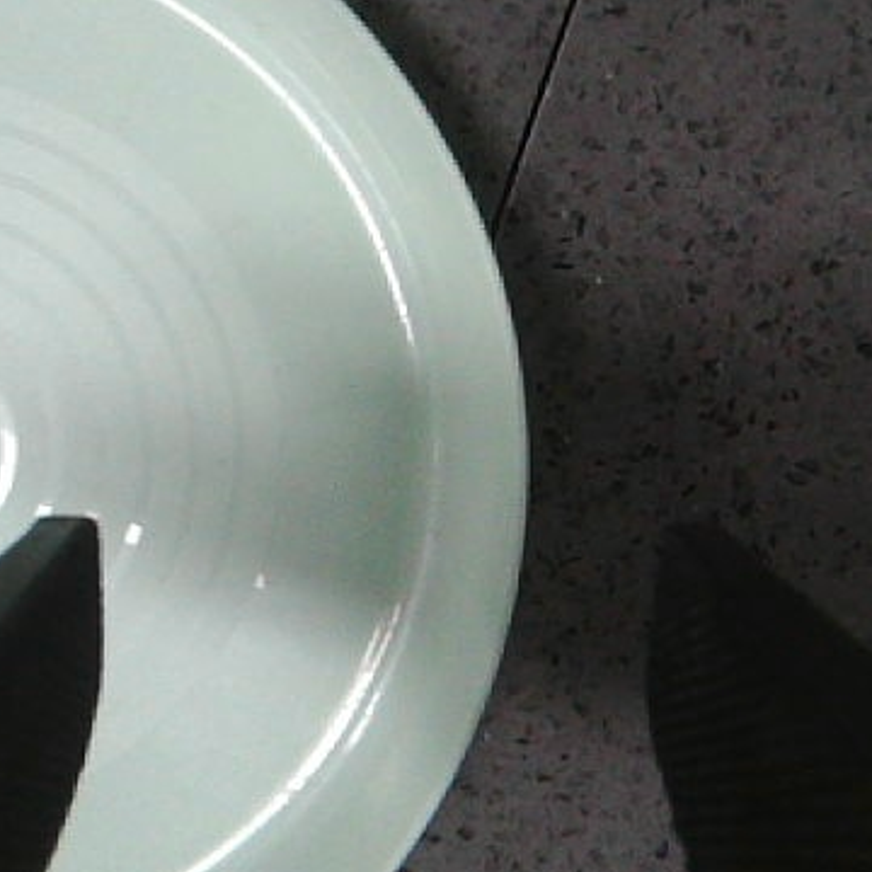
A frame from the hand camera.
Input: Can you tell me the distance from the gripper's fingers to the plate in mm?
Output: 99
